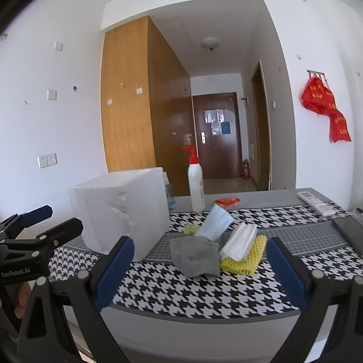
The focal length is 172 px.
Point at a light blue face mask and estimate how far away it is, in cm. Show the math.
Location: (215, 222)
Endpoints: (205, 218), (225, 231)
Apparent size = sqrt((225 - 205)^2 + (231 - 218)^2) = 24 px
Physical size: about 4.5 cm
Distance = focal length * physical size / apparent size = 172 * 4.5 / 24 = 32.2 cm
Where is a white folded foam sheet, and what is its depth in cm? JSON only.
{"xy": [240, 240], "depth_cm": 30.5}
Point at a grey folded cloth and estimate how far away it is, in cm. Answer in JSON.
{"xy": [195, 256], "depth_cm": 27.1}
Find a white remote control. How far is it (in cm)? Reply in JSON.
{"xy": [315, 202], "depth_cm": 43.6}
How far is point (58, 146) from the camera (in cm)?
97.1
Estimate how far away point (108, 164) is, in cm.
162.4
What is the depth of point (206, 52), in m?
2.266
